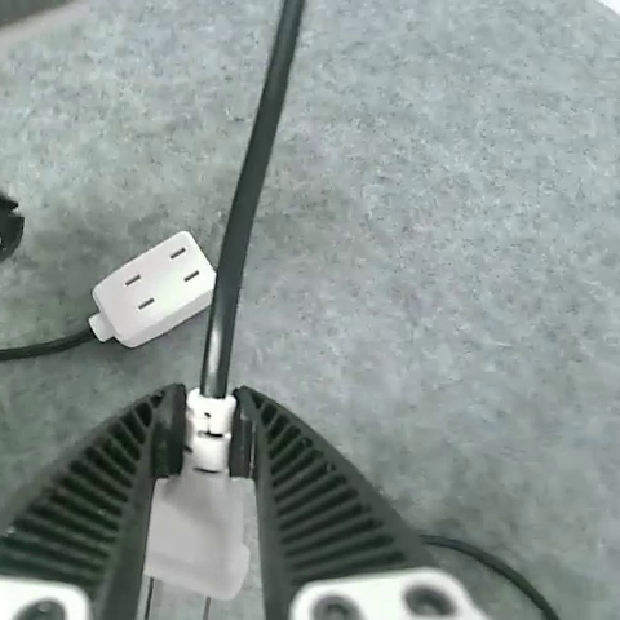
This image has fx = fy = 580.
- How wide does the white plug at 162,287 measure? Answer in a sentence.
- A gripper closing on the white plug at 162,287 needs an opening of about 32 millimetres.
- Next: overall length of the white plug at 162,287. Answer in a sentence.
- The longest measurement of the white plug at 162,287 is around 56 millimetres.
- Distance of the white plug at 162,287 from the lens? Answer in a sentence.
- The z-distance from the camera to the white plug at 162,287 is 239 millimetres.
